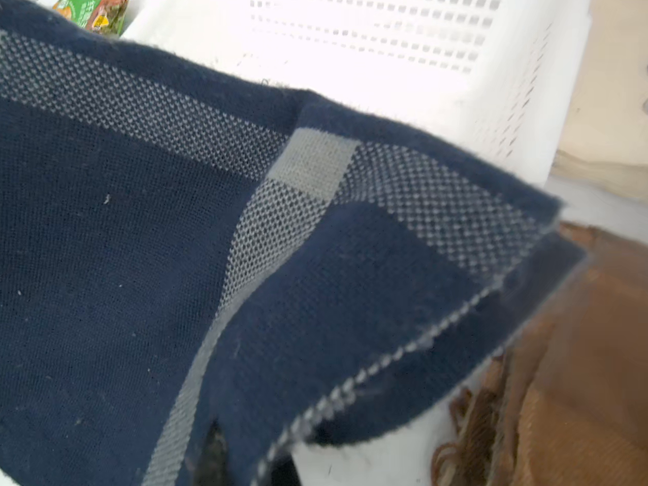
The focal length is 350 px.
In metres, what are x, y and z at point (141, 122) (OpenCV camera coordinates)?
(-0.063, -0.039, 0.108)

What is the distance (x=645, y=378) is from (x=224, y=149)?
0.296 m

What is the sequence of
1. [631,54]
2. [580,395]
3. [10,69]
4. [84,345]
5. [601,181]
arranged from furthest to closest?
[631,54]
[601,181]
[580,395]
[84,345]
[10,69]

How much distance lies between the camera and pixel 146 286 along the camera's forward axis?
115mm

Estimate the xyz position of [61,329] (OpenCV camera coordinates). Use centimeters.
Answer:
(-10.3, 3.2, 11.9)

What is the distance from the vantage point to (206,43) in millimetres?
379

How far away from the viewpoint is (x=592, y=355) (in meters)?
0.272

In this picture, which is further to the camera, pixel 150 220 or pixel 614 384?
pixel 614 384

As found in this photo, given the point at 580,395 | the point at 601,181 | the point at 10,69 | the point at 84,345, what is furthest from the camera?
the point at 601,181

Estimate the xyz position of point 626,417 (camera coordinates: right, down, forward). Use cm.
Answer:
(17.9, 9.9, 25.8)

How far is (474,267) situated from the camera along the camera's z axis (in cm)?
7.4

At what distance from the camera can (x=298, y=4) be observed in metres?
0.387

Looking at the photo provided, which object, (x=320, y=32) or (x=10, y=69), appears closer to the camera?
(x=10, y=69)

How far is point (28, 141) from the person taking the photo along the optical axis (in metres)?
0.100

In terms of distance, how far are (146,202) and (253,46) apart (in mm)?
396

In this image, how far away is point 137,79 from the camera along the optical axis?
107 millimetres

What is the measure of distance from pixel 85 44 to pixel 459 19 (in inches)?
13.70

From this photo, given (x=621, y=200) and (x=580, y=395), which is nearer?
(x=580, y=395)

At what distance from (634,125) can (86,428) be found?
45.0cm

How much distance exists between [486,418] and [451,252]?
0.753ft

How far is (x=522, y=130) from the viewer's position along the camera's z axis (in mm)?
246

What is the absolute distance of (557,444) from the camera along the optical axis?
0.817ft

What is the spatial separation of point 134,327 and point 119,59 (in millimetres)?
88
